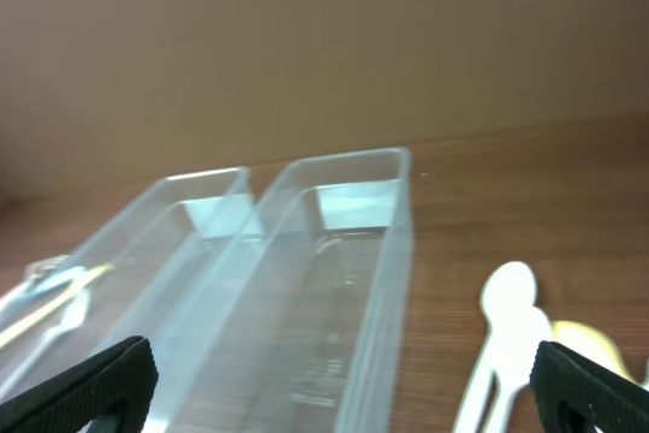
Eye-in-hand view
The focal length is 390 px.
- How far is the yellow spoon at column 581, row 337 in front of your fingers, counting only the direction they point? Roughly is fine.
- Looks like 14 cm.
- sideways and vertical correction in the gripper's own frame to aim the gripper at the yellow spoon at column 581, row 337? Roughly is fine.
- It's 17 cm right and 12 cm down in the gripper's frame.
